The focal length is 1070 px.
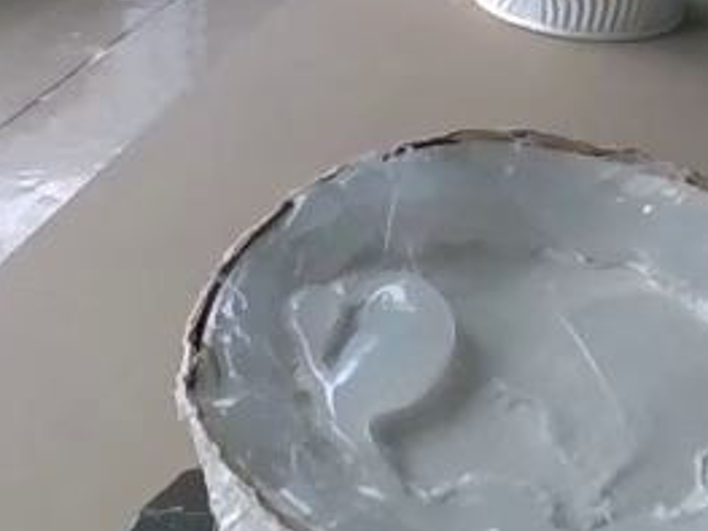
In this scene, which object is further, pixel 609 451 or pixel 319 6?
pixel 319 6

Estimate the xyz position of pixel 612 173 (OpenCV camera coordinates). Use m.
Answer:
(0.023, -0.008, 0.095)

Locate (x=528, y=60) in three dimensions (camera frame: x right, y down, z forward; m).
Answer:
(0.053, -0.061, 0.326)

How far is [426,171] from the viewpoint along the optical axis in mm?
95

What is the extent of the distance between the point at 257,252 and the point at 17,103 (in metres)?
0.22

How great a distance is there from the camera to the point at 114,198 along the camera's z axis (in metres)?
0.26

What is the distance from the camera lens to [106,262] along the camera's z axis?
0.775 feet

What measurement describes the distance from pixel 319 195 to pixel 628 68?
0.25 m

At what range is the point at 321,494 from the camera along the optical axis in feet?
0.22

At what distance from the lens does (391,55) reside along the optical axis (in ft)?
1.07

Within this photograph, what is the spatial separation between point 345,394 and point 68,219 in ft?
0.61

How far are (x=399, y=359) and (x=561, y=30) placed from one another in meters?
0.28

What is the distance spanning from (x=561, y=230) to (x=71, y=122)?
0.710ft

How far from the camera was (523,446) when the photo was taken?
0.07 m

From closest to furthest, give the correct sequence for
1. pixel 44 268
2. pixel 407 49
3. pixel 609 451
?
pixel 609 451 → pixel 44 268 → pixel 407 49

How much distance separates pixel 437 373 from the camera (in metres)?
0.08

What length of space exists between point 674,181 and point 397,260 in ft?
0.09

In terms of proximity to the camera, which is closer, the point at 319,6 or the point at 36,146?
the point at 36,146

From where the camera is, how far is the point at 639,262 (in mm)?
90

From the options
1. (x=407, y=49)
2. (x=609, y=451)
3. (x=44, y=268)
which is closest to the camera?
(x=609, y=451)

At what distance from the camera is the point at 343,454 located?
0.07 meters

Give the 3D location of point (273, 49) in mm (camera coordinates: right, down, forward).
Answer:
(-23, -63, 327)

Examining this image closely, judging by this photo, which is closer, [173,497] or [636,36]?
[173,497]
